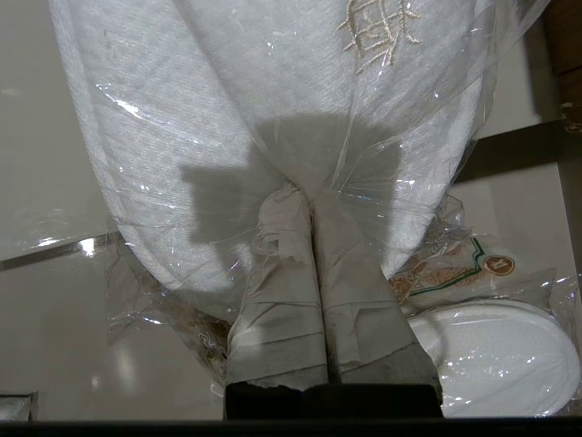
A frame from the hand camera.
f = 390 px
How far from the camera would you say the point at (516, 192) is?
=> The camera is 349 millimetres from the point at (516, 192).
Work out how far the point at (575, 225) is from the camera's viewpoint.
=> Roughly 331 millimetres from the viewpoint.
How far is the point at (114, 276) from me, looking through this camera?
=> The point at (114, 276) sits about 354 millimetres away.
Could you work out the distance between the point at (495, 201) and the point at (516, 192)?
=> That's roughly 18 millimetres.
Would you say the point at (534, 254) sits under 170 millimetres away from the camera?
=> no
